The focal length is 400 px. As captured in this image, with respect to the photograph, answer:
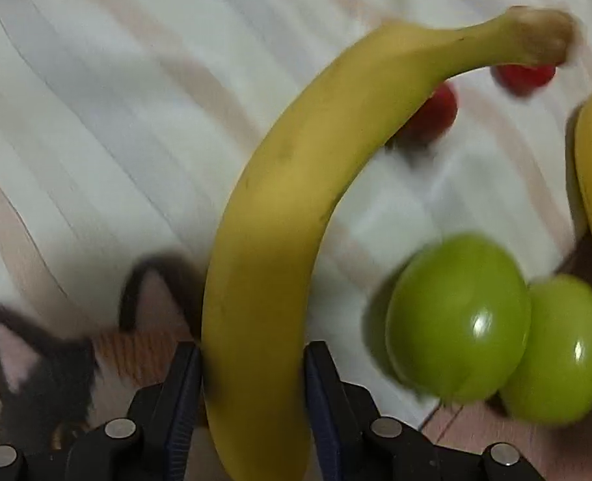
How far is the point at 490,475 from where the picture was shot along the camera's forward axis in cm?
6.1

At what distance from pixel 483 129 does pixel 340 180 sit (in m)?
0.090

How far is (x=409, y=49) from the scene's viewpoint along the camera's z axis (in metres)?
0.091

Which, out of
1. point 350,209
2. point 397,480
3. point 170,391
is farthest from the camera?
point 350,209

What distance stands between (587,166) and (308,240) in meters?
0.137

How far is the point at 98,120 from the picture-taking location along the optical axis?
138 millimetres

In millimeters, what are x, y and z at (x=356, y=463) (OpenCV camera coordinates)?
(13, 43, 69)

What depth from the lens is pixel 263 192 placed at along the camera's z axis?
0.098 m

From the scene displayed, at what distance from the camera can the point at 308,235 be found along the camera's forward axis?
9.8cm

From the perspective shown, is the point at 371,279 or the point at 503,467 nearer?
the point at 503,467

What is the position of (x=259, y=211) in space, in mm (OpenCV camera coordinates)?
(-9, -7, 97)

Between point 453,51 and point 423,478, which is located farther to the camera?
point 453,51

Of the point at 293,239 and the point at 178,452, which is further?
the point at 293,239

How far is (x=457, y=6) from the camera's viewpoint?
0.155 meters

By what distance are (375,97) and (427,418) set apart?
123 millimetres

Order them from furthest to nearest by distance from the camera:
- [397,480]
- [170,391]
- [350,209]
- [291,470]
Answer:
[350,209] → [291,470] → [170,391] → [397,480]

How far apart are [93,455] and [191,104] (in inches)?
4.96

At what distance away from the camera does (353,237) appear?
0.147 metres

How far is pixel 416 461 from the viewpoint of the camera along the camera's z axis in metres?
0.064

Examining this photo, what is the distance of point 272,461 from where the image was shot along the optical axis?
10.2 cm

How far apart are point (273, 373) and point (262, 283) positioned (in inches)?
0.96

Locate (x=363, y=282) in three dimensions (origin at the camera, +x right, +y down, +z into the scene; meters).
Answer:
(0.025, 0.015, 0.146)

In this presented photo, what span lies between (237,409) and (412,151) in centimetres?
11.0
